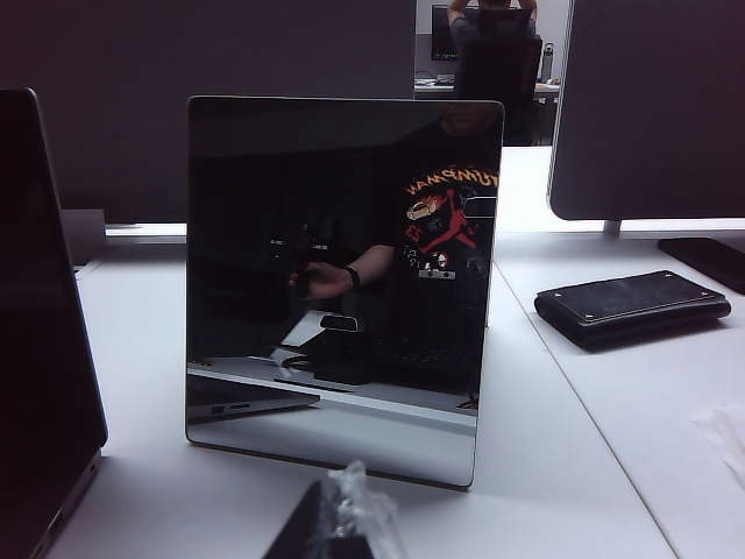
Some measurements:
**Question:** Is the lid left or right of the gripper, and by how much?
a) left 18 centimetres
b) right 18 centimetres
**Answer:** a

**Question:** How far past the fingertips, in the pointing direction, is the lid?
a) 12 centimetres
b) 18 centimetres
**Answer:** b

